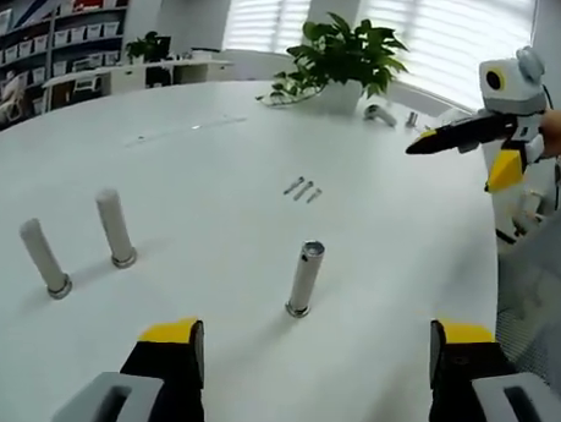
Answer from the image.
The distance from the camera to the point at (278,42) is 2871 millimeters.
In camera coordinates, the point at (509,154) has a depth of 147 millimeters.
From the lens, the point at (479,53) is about 1425 millimeters away.
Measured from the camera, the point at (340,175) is 395 millimeters away.
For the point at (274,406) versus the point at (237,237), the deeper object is the point at (237,237).
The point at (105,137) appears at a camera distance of 413 millimeters.
